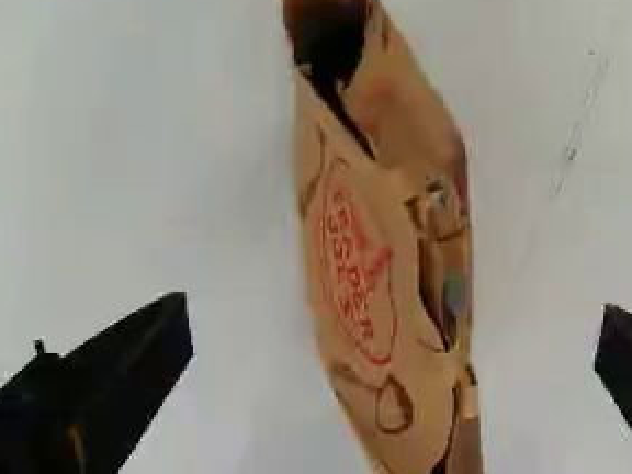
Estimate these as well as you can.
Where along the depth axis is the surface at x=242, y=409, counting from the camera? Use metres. 0.690
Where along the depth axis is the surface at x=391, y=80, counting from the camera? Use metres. 0.326
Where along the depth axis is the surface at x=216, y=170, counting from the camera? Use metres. 0.655
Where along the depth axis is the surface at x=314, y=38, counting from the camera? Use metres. 0.295
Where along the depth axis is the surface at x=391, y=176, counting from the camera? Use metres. 0.301
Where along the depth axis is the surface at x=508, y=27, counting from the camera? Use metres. 0.582
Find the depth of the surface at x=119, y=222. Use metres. 0.683
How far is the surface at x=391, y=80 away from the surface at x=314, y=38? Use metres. 0.059
